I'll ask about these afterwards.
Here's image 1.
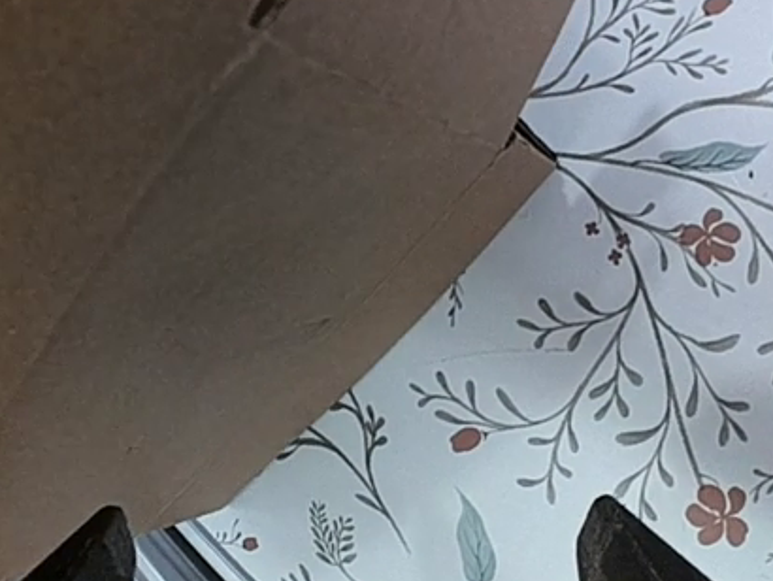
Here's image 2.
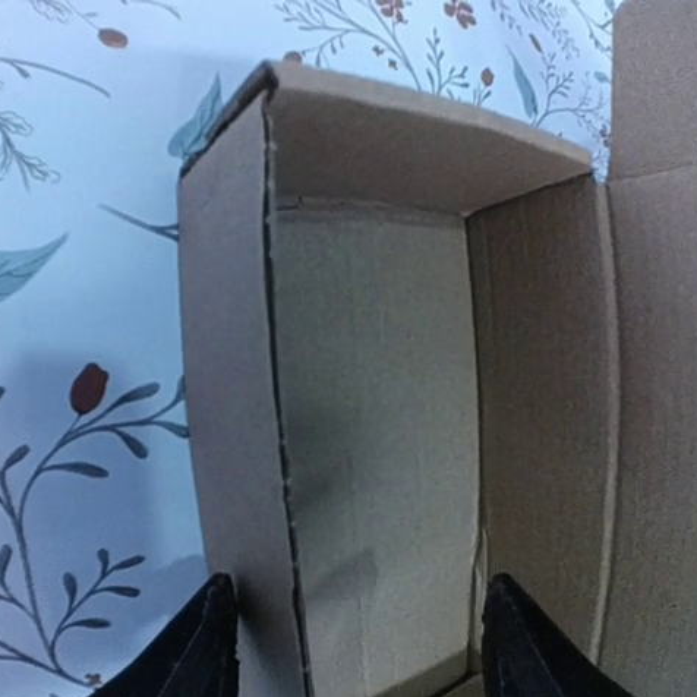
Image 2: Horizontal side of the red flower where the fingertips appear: right
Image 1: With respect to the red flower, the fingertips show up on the left side of the frame.
